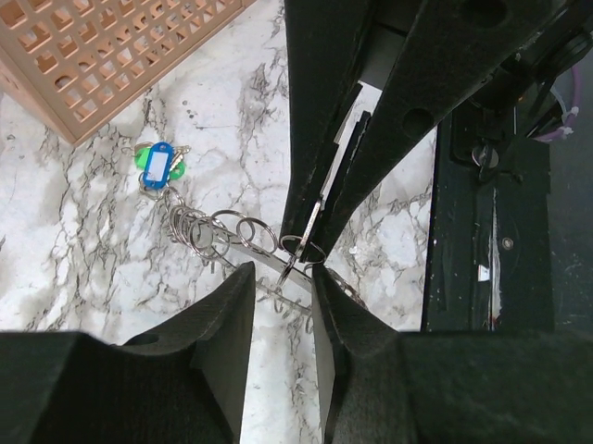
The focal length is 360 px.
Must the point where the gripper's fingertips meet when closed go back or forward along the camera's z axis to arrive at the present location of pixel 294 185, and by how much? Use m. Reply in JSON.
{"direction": "back", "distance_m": 0.024}

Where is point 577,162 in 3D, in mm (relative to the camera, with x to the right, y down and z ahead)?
(315, -73, 407)

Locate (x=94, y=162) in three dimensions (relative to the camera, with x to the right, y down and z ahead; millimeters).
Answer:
(-197, -61, 344)

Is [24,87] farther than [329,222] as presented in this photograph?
Yes

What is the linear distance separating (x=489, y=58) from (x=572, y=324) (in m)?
0.370

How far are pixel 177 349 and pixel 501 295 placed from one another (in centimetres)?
35.4

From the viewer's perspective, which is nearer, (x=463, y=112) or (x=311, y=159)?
(x=311, y=159)

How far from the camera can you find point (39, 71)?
10.74 inches

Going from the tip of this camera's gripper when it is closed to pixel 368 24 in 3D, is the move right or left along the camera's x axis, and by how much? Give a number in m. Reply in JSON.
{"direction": "right", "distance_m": 0.024}

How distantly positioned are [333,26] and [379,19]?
25 millimetres

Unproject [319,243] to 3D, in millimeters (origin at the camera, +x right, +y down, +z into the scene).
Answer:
(7, 7, 139)

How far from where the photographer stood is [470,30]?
6.9cm

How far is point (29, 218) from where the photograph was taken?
0.319 m

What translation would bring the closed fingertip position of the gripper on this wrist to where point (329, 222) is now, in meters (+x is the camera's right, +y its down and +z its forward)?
(0.017, -0.020, -0.018)

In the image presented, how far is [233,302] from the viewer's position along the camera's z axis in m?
0.101

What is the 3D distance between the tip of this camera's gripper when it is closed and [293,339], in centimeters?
17.8

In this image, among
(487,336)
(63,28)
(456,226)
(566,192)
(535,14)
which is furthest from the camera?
(566,192)

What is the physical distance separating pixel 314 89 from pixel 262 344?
25.1cm

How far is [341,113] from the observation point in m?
0.109

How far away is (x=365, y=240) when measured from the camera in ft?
1.143

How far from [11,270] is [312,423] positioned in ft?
0.922

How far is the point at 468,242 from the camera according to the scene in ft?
1.181

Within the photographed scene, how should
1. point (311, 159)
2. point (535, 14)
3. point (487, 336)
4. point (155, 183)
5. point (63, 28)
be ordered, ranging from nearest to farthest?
point (487, 336)
point (535, 14)
point (311, 159)
point (63, 28)
point (155, 183)

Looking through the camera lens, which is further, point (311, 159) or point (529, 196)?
point (529, 196)

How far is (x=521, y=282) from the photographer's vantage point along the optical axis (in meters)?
0.349

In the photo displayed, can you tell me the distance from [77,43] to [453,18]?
0.319m

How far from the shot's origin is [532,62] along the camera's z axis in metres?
0.327
